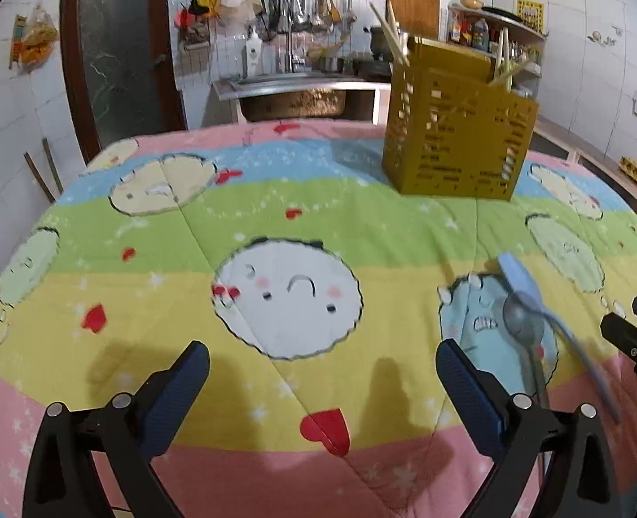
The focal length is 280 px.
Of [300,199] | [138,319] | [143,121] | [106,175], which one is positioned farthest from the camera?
[143,121]

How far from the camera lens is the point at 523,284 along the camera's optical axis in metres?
0.165

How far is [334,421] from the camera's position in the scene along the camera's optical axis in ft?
0.377

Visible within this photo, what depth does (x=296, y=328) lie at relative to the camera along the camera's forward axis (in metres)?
0.154

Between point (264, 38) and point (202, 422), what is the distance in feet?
5.072

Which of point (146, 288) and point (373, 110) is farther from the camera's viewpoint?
point (373, 110)

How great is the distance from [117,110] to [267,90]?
95.6cm

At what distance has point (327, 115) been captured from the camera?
105.1cm

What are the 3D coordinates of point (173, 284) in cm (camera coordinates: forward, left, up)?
(17.1, 9.9, -1.7)

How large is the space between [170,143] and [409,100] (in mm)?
357

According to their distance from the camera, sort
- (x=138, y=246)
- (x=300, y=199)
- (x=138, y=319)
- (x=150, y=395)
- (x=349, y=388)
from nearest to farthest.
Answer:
(x=150, y=395) → (x=349, y=388) → (x=138, y=319) → (x=138, y=246) → (x=300, y=199)

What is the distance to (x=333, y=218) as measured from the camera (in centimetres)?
22.7

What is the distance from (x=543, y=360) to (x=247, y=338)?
0.619 ft

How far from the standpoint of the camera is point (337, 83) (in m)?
0.890

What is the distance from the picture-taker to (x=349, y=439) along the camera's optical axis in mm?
108

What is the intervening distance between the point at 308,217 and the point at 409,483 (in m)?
0.199

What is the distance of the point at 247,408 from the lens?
4.65 inches

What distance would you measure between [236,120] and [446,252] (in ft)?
3.035

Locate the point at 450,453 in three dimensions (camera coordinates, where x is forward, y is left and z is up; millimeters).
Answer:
(98, -63, -93)

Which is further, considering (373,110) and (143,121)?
(143,121)

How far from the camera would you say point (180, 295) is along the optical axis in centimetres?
16.5

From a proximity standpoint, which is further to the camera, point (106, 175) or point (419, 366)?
point (106, 175)

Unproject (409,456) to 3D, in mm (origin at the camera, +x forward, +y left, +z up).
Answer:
(100, -42, -91)
